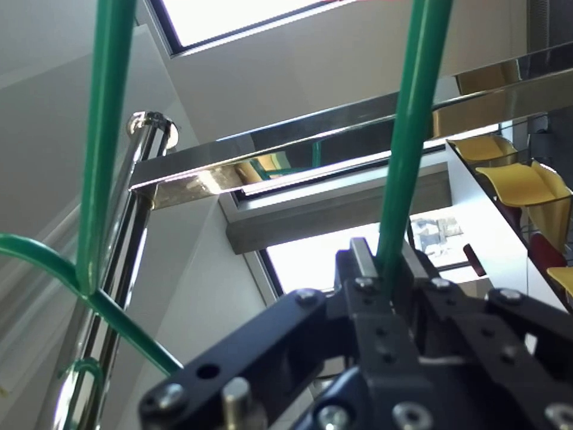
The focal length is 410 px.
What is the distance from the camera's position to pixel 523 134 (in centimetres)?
338.6

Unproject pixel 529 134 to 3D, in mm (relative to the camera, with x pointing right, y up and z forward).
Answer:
(2021, 668, 3334)

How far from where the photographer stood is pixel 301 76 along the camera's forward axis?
3.346m

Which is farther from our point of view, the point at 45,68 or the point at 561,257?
the point at 561,257

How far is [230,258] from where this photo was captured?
13.009 feet

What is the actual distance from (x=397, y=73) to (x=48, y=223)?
111.50 inches

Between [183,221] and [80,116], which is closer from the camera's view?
[80,116]

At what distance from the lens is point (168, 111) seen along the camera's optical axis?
7.557 ft

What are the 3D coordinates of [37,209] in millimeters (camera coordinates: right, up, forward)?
(-762, 18, 1276)

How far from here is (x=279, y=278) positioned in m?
4.735

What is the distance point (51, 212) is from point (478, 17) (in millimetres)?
3174

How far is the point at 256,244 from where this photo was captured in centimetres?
414.5

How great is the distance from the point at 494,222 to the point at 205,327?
84.35 inches

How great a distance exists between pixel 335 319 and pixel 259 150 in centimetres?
14.3

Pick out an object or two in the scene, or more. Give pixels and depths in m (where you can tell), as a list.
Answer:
- chrome rail (122, 251): 0.235 m
- green hanger (415, 107)

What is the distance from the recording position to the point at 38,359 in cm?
115.1

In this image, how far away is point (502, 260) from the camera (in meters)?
2.502

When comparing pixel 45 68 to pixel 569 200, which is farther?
pixel 569 200
